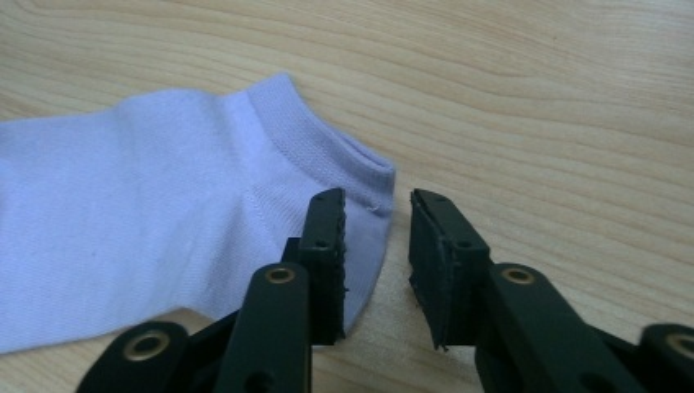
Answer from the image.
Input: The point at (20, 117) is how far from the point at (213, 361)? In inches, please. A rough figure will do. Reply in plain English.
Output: The distance from the point at (213, 361) to the point at (20, 117) is 6 in.
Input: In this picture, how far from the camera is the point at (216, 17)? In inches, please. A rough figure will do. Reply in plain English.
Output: The distance from the camera to the point at (216, 17) is 6 in.
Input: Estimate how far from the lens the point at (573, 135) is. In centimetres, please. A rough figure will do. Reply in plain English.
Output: Seen from the camera, the point at (573, 135) lies at a depth of 12 cm.
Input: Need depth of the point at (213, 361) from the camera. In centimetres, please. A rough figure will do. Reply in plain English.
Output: Along the camera's viewing axis, the point at (213, 361) is 6 cm out.
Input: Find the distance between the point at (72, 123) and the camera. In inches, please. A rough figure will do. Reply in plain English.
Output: The depth of the point at (72, 123) is 5 in.
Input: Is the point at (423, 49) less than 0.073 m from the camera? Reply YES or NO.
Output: NO.
